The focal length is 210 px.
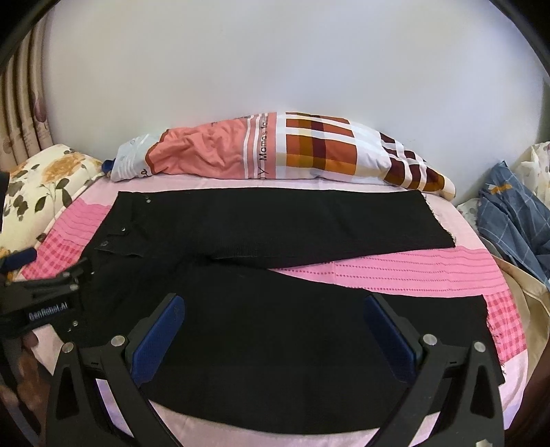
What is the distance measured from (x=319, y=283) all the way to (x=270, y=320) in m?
0.095

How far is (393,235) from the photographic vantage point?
37.6 centimetres

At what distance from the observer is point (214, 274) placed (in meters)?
0.281

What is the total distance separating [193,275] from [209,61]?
1.878 feet

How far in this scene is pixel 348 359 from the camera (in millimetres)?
190

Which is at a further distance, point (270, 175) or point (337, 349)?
point (270, 175)

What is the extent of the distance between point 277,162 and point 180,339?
0.407m

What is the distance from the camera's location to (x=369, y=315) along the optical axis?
100 millimetres

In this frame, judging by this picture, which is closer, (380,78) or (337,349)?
(337,349)

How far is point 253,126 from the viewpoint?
483 millimetres

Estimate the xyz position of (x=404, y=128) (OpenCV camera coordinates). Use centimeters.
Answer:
(41.2, -32.9, 51.6)

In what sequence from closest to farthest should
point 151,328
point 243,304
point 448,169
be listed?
point 151,328 → point 243,304 → point 448,169

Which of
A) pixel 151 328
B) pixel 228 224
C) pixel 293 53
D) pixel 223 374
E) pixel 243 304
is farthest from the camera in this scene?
pixel 293 53

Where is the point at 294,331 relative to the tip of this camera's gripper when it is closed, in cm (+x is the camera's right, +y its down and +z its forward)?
(2.2, 7.2, 8.9)

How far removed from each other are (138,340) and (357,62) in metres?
0.683

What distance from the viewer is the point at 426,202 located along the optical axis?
46.5 cm

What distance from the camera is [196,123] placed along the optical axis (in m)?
0.563

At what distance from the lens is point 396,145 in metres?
0.513

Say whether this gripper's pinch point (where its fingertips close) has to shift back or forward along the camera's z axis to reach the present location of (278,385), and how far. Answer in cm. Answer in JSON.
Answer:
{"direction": "forward", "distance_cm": 4.9}

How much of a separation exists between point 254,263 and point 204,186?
271 mm

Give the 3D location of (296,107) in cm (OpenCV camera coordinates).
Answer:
(6.5, -35.6, 52.3)

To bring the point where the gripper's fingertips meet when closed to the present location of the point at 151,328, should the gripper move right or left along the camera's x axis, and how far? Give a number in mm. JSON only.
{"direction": "left", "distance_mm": 54}

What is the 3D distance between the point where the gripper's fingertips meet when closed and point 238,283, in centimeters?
14.9

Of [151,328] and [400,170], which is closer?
[151,328]

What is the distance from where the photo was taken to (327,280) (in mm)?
306

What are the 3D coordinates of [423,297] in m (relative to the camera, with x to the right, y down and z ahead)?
(0.246, 0.106, 0.273)

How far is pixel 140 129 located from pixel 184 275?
24.01 inches
